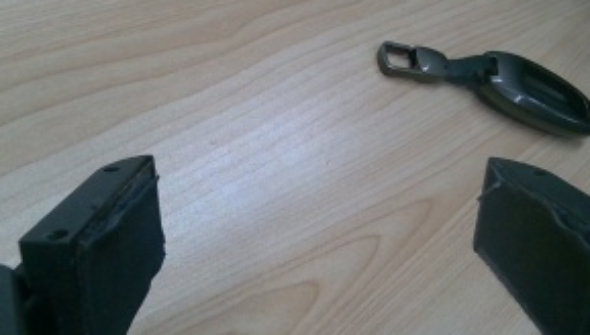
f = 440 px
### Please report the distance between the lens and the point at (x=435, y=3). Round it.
That's 30 centimetres.

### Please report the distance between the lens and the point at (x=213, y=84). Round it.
That's 21 centimetres.

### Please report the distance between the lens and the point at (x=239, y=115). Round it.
That's 20 centimetres.

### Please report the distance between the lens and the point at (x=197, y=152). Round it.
That's 19 centimetres.

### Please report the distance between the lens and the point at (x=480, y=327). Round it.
That's 20 centimetres.

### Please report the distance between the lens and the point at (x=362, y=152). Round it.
That's 22 centimetres.

